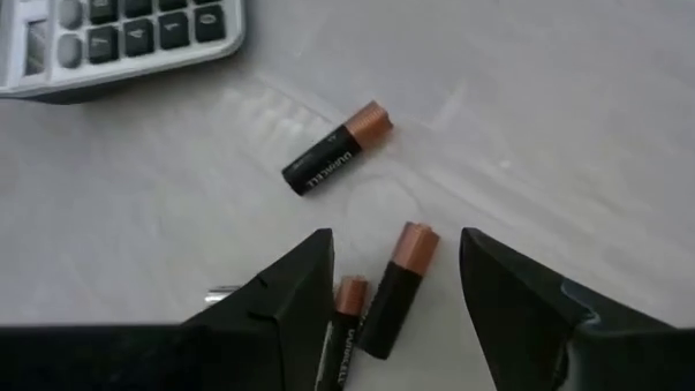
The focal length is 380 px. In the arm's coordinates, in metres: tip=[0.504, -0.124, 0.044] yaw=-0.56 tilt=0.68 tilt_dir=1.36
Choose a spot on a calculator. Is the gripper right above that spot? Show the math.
Calculator: at (116, 28)
Where the gripper would land: (418, 256)
Gap right in the image ≈ -0.141 m
Gap up in the image ≈ 0.111 m
Image right, in the arm's axes = (cos(yaw), sin(yaw)) = (cos(-0.56), sin(-0.56)) = (0.847, -0.531)
Image up, in the arm's axes = (-sin(yaw), cos(yaw)) = (0.531, 0.847)
Move = gap right × image right + gap up × image up = -0.141 × (0.847, -0.531) + 0.111 × (0.531, 0.847) = (-0.060, 0.169) m
Target = tip + move = (0.504, -0.124) + (-0.060, 0.169) = (0.444, 0.045) m
Length of the move = √((-0.060)² + 0.169²) = 0.179 m
Lined up (within 0.02 m)? 0.179 ≥ 0.02, so no
